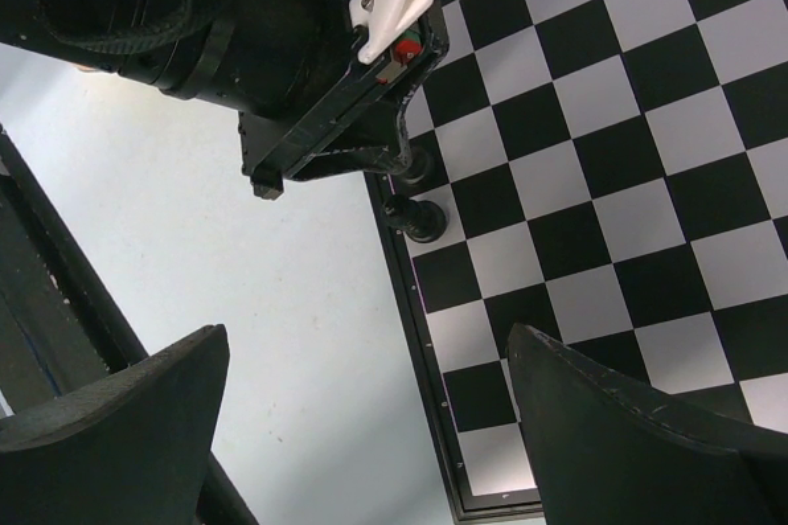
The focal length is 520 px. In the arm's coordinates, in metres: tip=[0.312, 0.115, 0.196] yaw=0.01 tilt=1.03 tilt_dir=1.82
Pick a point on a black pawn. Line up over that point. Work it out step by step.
Black pawn: at (422, 221)
Going straight down, the gripper lands at: (471, 331)
Error right in the picture ≈ -0.020 m
Error up in the picture ≈ 0.060 m
Picture right, in the arm's axes = (cos(yaw), sin(yaw)) = (cos(0.01), sin(0.01)) = (1.000, 0.010)
Picture up, in the arm's axes = (-sin(yaw), cos(yaw)) = (-0.010, 1.000)
Move = error right * picture right + error up * picture up = -0.020 * (1.000, 0.010) + 0.060 * (-0.010, 1.000) = (-0.021, 0.060) m
Goal = tip + move = (0.312, 0.115) + (-0.021, 0.060) = (0.291, 0.175) m
Distance to move = sqrt((-0.021)^2 + 0.060^2) = 0.064 m
Lined up before the move (within 0.02 m)? 0.064 >= 0.02, so no
